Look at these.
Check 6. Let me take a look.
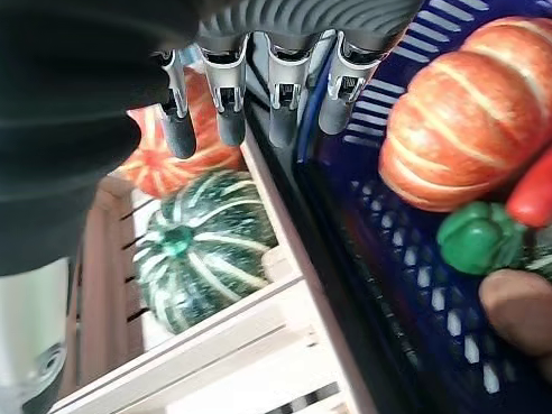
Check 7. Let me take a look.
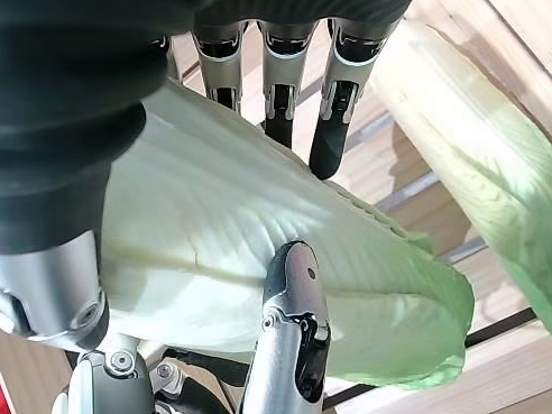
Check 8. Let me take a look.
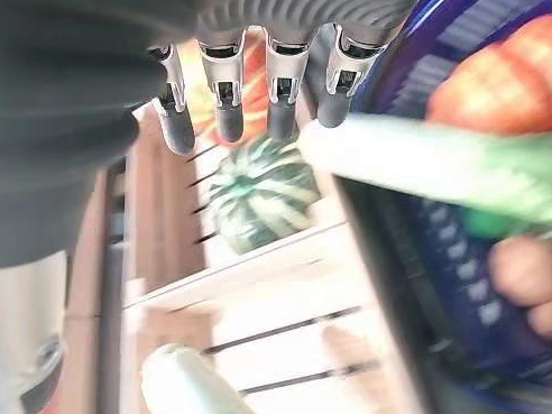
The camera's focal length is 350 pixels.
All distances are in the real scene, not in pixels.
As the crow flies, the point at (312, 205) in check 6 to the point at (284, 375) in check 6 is 241 mm.
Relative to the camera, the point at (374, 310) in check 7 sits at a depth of 203 mm.
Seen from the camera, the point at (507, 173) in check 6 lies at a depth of 350 mm.
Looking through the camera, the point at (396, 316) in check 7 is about 216 mm away.
